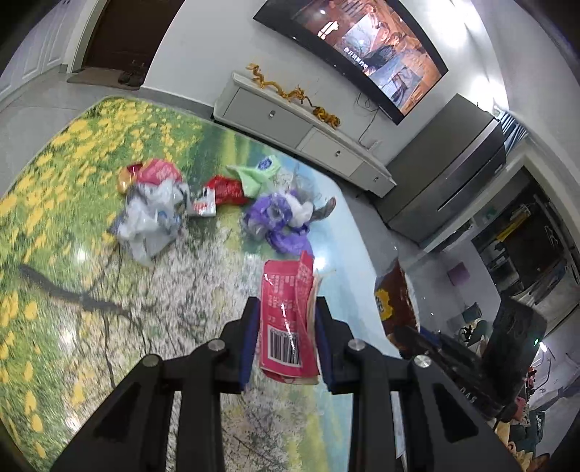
The spot at (390, 329) is it farther from camera than the spot at (435, 96)? Reply YES or NO.
NO
Quick one: the spot at (420, 85) or the spot at (393, 351), which is farther out from the camera?
The spot at (420, 85)
Which sits closer to the camera, the spot at (477, 246) or the spot at (353, 198), in this frame?
The spot at (353, 198)
The spot at (323, 255) is how far from the spot at (353, 198)? Answer in m.
About 1.85 meters
What's the z-distance of the spot at (323, 255) from the camera? Answer in m.
About 0.33 meters
The spot at (420, 85) and the spot at (477, 246): distance? Answer in m.
About 3.15 meters
